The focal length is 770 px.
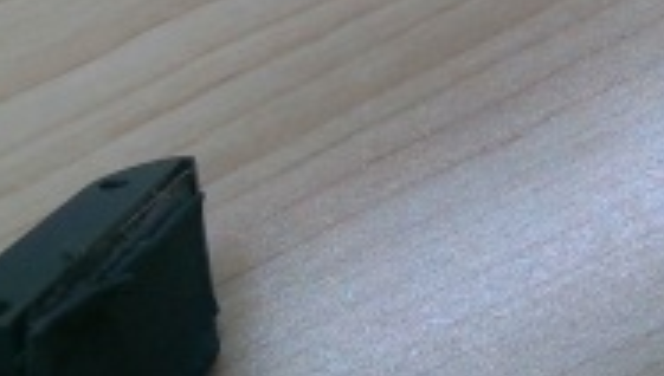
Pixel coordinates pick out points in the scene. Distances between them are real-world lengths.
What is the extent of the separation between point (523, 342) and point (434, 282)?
1.4 centimetres

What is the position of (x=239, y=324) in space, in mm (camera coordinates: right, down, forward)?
(-12, 18, 105)

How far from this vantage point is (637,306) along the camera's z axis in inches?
3.82

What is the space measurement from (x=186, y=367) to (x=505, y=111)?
5.7cm

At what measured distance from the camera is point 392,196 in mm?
109

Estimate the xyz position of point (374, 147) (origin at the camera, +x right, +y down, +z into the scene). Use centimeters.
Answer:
(0.7, -0.6, 11.3)

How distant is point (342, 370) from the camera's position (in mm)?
100

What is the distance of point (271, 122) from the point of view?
117 mm

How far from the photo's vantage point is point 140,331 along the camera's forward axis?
78mm

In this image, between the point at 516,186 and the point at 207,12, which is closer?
the point at 516,186

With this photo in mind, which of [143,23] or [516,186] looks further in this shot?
[143,23]

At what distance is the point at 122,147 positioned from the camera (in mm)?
119

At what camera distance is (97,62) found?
127 mm

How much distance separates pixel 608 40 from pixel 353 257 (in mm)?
52

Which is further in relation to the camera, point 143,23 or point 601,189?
point 143,23

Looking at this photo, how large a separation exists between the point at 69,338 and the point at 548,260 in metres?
0.06

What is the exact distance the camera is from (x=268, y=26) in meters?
0.12

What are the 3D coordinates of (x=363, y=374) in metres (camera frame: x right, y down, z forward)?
(0.004, 0.024, 0.099)

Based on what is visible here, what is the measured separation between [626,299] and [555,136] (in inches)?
1.04

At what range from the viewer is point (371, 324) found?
0.10 m
